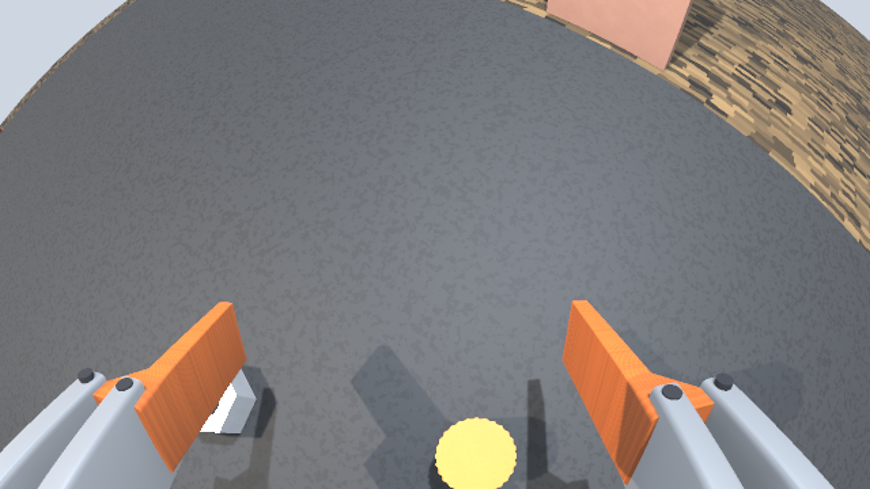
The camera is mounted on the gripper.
fingertips to the surface at 605,245 along approach axis (m) ... 0.061
closer_to_gripper the cap or the surface at 752,198 ... cap
end effector tip to the surface at 552,332 distance (m) ... 0.074
